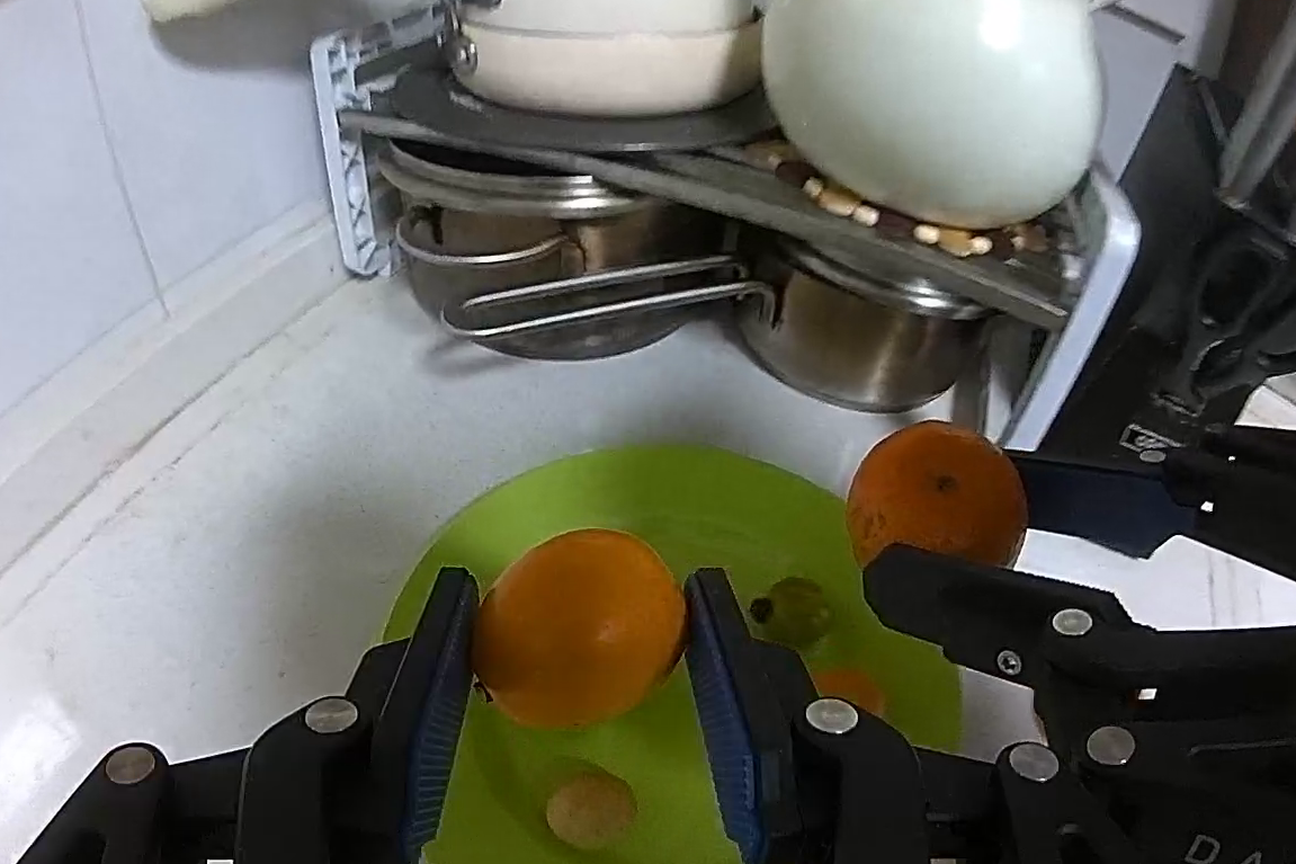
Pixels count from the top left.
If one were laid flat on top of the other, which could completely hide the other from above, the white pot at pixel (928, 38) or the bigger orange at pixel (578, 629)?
the white pot
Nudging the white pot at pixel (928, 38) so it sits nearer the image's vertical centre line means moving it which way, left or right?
left
